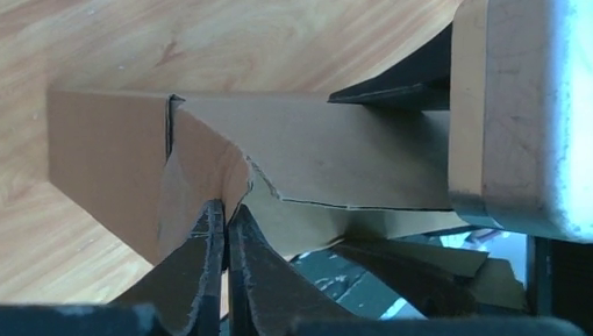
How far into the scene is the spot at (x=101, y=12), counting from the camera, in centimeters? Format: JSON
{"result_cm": 31.2}

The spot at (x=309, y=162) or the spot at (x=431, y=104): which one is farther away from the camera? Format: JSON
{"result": "spot at (x=431, y=104)"}

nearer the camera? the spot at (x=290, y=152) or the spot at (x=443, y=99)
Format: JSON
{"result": "spot at (x=290, y=152)"}

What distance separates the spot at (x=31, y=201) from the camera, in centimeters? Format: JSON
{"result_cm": 30.1}

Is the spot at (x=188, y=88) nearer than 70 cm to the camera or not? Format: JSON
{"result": true}

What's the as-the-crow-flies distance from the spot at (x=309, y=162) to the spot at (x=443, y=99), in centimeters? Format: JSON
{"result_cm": 6.0}

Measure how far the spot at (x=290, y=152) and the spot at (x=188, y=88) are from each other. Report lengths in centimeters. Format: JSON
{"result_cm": 22.2}

